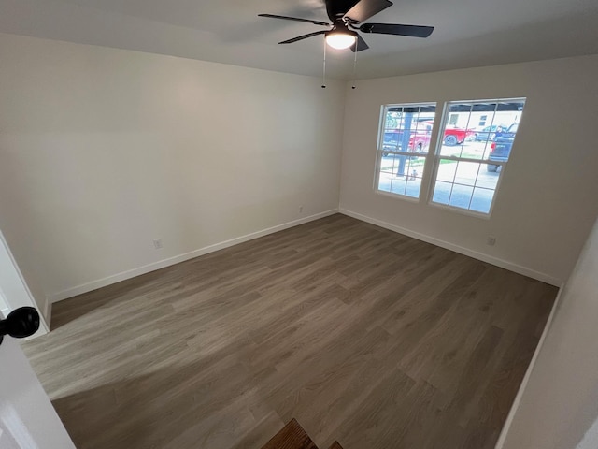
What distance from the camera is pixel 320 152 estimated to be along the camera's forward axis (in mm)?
4238

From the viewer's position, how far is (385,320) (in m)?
2.23

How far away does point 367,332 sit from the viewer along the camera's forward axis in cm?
211

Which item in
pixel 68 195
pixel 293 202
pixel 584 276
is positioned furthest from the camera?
pixel 293 202

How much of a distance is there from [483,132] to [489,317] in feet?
7.18

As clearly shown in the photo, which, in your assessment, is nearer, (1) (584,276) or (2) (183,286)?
(1) (584,276)

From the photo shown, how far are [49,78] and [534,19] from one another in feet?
12.2

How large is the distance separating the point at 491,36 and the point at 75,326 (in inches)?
169

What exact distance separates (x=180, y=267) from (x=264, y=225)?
137 centimetres

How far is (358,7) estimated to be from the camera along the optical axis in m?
1.42

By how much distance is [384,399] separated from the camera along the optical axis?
160 centimetres

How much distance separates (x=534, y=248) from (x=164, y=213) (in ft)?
14.2

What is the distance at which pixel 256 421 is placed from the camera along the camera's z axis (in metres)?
1.49

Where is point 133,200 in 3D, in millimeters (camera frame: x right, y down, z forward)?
(-1816, -261, 2701)

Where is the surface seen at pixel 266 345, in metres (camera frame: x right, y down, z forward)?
(-0.26, 0.97, 1.99)

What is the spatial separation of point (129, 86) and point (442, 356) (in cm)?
366

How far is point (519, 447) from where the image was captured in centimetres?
87

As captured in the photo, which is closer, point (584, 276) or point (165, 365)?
point (584, 276)

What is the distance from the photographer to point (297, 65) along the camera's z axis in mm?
3096

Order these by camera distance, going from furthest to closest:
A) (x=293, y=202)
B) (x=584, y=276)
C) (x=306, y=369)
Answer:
(x=293, y=202)
(x=306, y=369)
(x=584, y=276)

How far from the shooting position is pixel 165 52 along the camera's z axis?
2.45 metres

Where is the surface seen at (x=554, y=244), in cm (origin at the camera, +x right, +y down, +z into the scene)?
(279, 22, 269)

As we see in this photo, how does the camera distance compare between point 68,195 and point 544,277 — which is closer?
point 68,195
